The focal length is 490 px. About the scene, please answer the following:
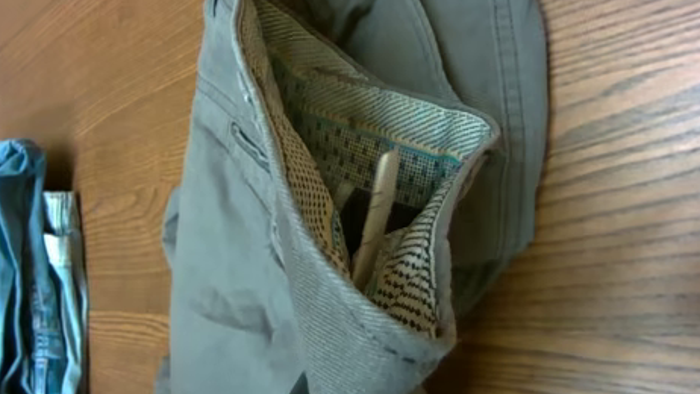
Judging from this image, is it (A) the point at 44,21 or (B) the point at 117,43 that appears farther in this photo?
(A) the point at 44,21

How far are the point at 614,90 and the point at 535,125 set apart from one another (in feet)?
0.123

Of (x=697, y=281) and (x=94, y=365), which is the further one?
(x=94, y=365)

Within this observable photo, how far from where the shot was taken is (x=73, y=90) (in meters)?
0.574

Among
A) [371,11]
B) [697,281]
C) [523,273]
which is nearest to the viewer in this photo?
[697,281]

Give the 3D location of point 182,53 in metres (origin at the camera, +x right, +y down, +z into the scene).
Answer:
(-0.150, -0.128, 0.440)

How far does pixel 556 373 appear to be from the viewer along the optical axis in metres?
0.252

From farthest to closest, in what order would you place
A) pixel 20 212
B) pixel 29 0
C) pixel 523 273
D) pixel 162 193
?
pixel 29 0 > pixel 20 212 > pixel 162 193 > pixel 523 273

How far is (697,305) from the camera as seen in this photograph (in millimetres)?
216

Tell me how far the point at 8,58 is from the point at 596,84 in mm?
778

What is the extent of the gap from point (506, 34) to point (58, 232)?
0.514 metres

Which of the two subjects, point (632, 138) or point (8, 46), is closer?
point (632, 138)

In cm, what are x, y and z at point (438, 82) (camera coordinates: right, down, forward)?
(4.8, -6.3, 27.3)

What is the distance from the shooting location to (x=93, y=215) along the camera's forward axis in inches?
21.71

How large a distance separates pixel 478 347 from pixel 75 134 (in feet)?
1.715

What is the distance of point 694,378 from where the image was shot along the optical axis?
217mm

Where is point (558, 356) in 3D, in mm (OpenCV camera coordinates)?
(107, 82, 251)

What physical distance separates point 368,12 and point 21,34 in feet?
1.968

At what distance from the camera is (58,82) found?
59.9 cm

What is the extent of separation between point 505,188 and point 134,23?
0.412 m

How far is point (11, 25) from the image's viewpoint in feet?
2.149

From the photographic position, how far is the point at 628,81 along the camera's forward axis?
232 millimetres

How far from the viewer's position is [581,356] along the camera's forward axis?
9.64 inches
